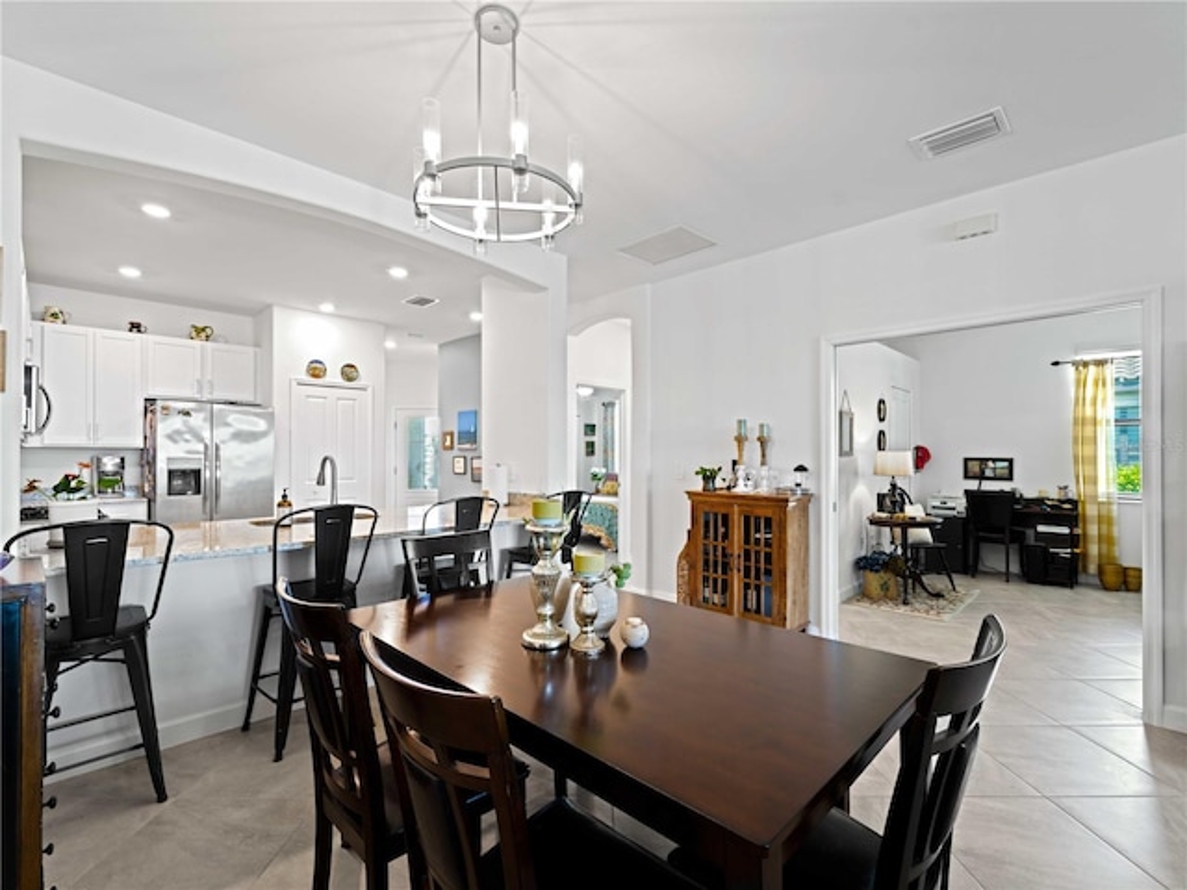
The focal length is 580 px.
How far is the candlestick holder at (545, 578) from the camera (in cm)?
168.7
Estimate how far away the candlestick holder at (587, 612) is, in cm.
158.8
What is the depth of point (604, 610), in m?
1.647
